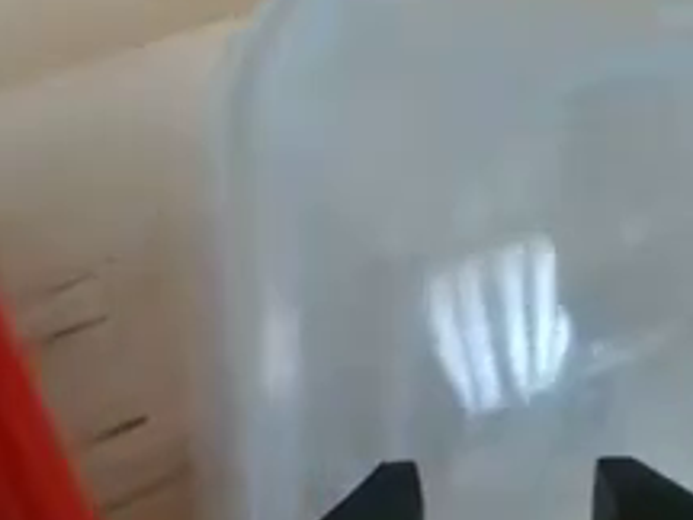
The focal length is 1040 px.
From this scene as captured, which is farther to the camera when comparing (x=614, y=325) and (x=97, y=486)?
(x=614, y=325)

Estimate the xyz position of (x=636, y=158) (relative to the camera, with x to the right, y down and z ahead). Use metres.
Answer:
(0.081, -0.028, 0.288)

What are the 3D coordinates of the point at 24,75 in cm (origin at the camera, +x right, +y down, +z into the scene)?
(-7.0, -4.0, 23.3)

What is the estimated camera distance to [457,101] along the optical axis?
0.268 meters

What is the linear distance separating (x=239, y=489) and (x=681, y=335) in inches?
5.38

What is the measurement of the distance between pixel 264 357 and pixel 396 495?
16.5 centimetres

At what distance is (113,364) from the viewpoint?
0.246 m

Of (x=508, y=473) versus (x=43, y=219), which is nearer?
(x=43, y=219)

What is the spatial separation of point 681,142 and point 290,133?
0.377 feet

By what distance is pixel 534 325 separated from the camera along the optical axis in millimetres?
284

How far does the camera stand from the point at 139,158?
24.3 cm

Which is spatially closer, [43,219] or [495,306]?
[43,219]

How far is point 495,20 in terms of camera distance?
0.882 feet

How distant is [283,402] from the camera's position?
0.858 feet

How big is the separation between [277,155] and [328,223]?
0.021 metres

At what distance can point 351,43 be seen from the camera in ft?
0.843

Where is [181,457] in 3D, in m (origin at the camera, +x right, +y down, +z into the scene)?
(-0.040, 0.048, 0.254)

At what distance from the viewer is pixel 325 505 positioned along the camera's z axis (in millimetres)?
269

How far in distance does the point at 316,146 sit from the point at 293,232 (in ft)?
0.071

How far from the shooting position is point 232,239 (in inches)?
9.93

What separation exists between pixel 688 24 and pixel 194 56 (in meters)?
0.139
